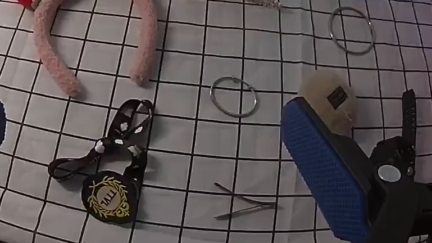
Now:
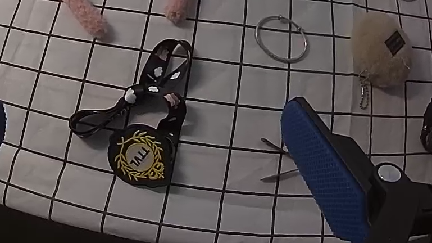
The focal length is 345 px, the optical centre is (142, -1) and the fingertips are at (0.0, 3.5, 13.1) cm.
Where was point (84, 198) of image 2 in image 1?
[62, 232]
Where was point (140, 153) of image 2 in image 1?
[108, 194]
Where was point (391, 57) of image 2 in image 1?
[334, 111]
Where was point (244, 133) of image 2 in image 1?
[199, 177]
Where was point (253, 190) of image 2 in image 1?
[208, 227]
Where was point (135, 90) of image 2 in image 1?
[103, 142]
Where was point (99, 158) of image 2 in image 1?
[74, 198]
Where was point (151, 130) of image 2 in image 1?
[117, 176]
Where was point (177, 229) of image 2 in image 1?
out of view
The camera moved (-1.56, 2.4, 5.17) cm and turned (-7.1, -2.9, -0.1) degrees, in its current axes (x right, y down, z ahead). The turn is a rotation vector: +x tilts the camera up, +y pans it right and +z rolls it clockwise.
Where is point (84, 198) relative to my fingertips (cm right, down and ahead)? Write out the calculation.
Match in image 1: (62, 232)
Lens distortion: too large to triangulate
Depth ~ 26.0 cm
Right of the camera ~ -5.0 cm
Down from the camera ~ 17.3 cm
From the fingertips = (right, down, depth) - fingertips = (-5.0, 17.3, 26.0) - (0.0, 3.5, 13.1) = (-5.0, 13.8, 12.9) cm
Is that point where the fingertips would close? no
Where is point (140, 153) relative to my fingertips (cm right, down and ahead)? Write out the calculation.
Match in image 1: (108, 194)
Lens distortion: too large to triangulate
Depth ~ 26.9 cm
Right of the camera ~ -0.2 cm
Down from the camera ~ 12.9 cm
From the fingertips = (right, down, depth) - fingertips = (-0.2, 12.9, 26.9) - (0.0, 3.5, 13.1) = (-0.2, 9.4, 13.8) cm
Is that point where the fingertips would close? no
